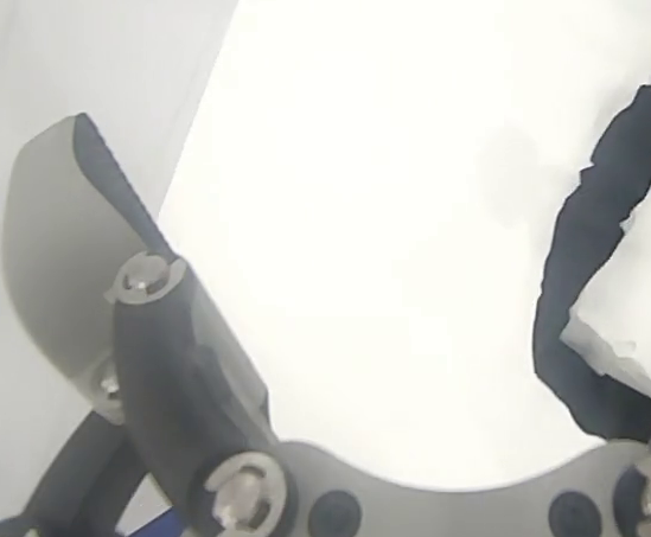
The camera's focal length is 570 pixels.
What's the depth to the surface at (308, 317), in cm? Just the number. 44.0
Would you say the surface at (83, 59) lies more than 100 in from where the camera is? no
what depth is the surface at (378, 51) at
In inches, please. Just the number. 13.5
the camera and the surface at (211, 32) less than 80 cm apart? no
